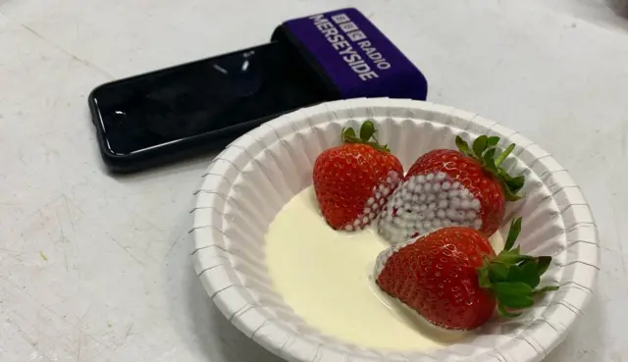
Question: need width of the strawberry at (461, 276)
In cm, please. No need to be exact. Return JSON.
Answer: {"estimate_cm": 3}

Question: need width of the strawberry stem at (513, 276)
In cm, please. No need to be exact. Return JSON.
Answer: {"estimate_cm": 3}

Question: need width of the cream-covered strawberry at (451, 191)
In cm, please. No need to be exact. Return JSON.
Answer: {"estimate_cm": 3}

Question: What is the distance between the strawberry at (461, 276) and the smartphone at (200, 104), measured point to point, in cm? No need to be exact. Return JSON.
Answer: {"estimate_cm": 16}

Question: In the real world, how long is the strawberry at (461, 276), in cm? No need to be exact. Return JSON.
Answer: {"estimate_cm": 6}

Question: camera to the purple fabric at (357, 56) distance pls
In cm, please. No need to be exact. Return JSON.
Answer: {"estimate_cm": 45}

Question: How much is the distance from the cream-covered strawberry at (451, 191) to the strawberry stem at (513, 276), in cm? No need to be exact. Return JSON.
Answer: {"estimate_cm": 5}

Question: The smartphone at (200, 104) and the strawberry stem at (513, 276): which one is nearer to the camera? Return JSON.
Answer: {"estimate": "strawberry stem"}

